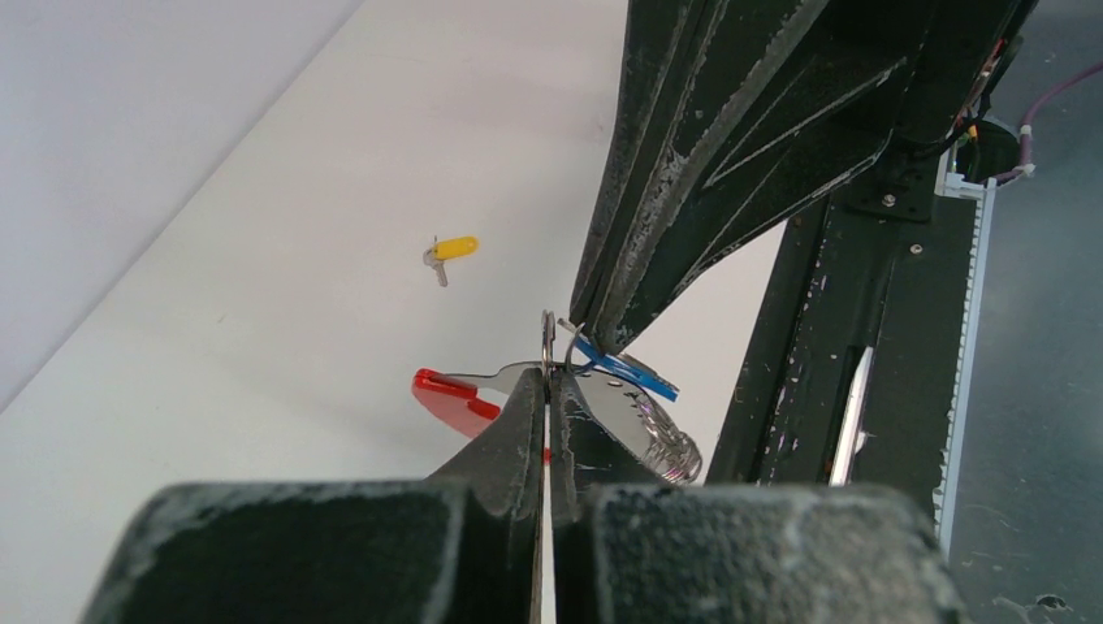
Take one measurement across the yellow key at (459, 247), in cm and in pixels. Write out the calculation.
Actual span ≈ 4.6 cm
Opposite edges: (435, 252), (477, 244)
Apparent span = √((477 - 435)² + (252 - 244)²) = 43 px
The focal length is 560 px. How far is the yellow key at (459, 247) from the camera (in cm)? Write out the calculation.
Distance from the camera = focal length × actual span / apparent span = 560 × 4.6 / 43 = 59.9 cm
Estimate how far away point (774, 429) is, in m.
0.436
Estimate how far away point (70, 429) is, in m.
0.569
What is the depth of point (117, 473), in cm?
53.2
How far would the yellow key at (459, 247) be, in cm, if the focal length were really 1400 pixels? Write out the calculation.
Distance from the camera = focal length × actual span / apparent span = 1400 × 4.6 / 43 = 149.8 cm
